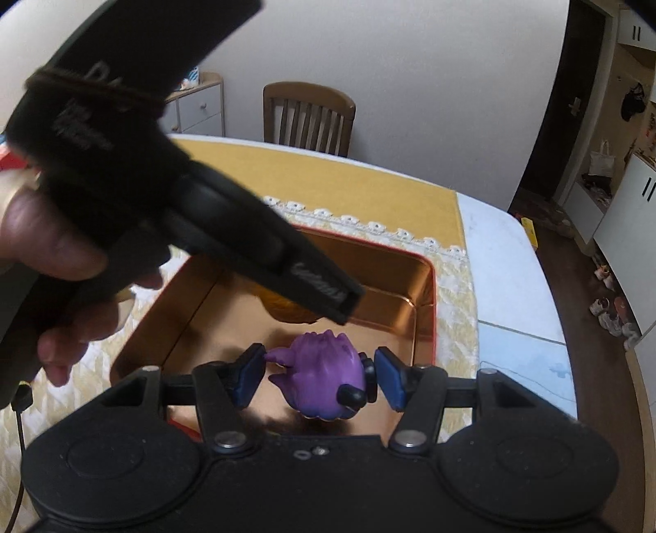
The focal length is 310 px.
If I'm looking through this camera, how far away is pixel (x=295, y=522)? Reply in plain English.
The z-distance from the camera to pixel (x=295, y=522) is 3.7 cm.
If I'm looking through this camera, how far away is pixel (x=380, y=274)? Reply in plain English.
The z-distance from the camera to pixel (x=380, y=274) is 26.4 cm.
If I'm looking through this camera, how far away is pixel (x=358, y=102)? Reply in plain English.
The z-distance from the camera to pixel (x=358, y=102) is 100.3 cm.
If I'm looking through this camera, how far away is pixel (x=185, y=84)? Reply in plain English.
The z-distance from the camera to pixel (x=185, y=84) is 87.8 cm.
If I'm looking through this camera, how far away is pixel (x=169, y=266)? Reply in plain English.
The z-distance from the camera to pixel (x=169, y=266) is 29.3 cm.
